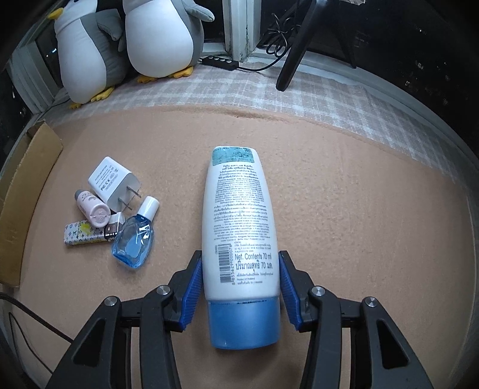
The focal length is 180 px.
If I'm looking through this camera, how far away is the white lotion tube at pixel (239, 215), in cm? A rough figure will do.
11

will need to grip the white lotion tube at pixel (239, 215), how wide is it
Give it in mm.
45

